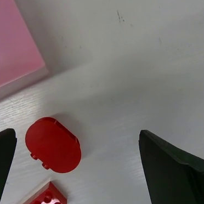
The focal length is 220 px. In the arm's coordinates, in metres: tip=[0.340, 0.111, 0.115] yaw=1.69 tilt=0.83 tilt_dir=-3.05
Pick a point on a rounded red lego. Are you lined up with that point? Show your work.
Rounded red lego: pixel (53, 145)
Where the gripper would land if lowered vertically: (78, 119)
Gap right in the picture ≈ -0.025 m
Gap up in the picture ≈ -0.023 m
Picture right, in the arm's axes = (cos(yaw), sin(yaw)) = (cos(1.69), sin(1.69)) = (-0.119, 0.993)
Picture up, in the arm's axes = (-sin(yaw), cos(yaw)) = (-0.993, -0.119)
Move = gap right · picture right + gap up · picture up = -0.025 · (-0.119, 0.993) + (-0.023) · (-0.993, -0.119) = (0.026, -0.022) m
New position = tip + move = (0.340, 0.111) + (0.026, -0.022) = (0.366, 0.089) m
Length of the move = √(0.026² + (-0.022)²) = 0.034 m
Lined up (within 0.02 m)? 0.034 ≥ 0.02, so no
